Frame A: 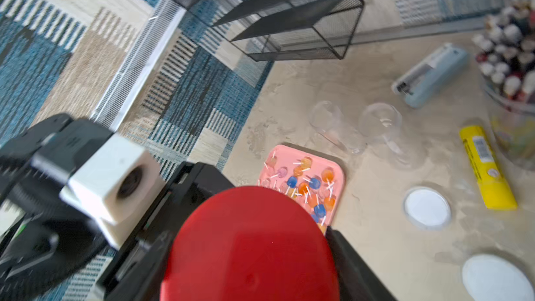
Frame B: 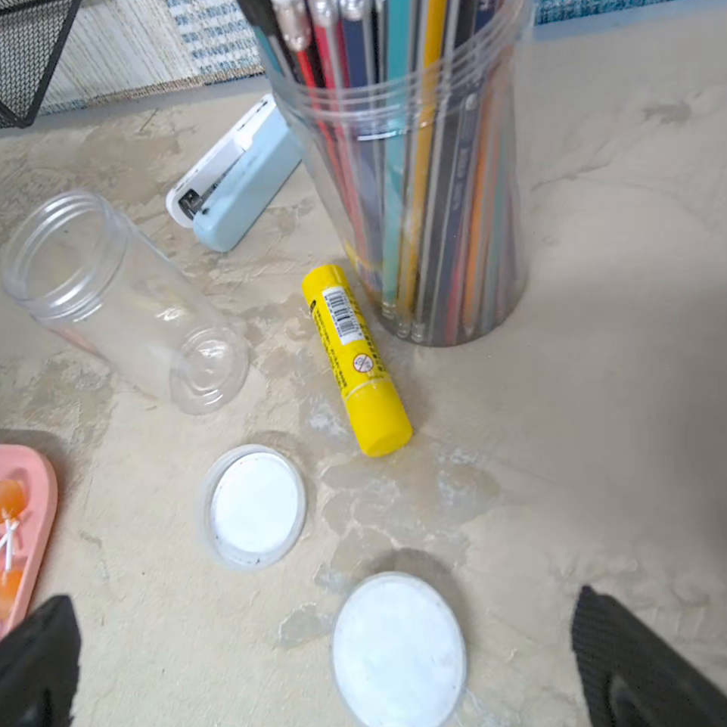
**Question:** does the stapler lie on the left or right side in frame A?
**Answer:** Right.

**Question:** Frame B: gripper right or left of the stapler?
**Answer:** Right.

